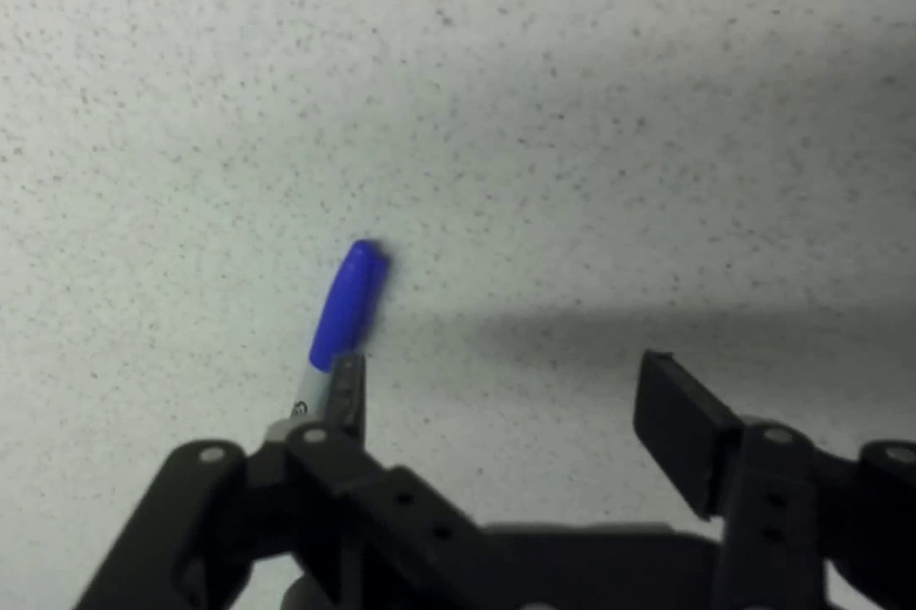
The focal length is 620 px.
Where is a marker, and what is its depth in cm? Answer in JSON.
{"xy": [362, 272], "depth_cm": 20.1}
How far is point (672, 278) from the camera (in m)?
0.19
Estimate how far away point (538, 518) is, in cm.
26.2
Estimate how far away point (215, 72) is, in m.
0.18
